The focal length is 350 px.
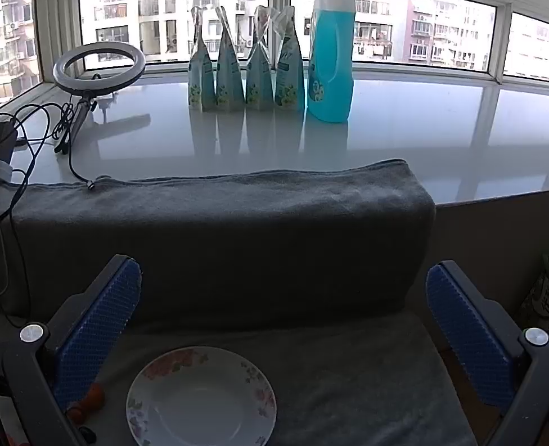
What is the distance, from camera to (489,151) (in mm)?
568

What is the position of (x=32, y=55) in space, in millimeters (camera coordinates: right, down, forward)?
(-769, -480, 797)

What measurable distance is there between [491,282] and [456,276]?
23.55 inches

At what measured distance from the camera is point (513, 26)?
0.99 meters

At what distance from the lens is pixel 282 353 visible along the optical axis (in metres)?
0.46

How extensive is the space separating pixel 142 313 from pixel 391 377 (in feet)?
1.20

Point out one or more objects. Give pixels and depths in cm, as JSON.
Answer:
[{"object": "draped grey towel", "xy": [217, 223], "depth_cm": 40.2}]

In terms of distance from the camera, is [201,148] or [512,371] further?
[201,148]

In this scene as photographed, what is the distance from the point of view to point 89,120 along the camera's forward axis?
65.2 cm

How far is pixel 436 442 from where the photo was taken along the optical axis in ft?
1.10

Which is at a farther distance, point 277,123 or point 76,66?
point 76,66

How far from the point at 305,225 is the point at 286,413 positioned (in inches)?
9.45

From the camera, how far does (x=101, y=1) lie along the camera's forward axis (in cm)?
85.5

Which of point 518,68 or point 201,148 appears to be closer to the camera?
point 201,148

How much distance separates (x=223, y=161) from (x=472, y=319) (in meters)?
0.47

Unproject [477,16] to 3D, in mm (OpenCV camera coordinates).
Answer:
(782, -746, 976)

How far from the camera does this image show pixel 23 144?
0.56 m

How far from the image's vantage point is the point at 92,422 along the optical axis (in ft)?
1.16
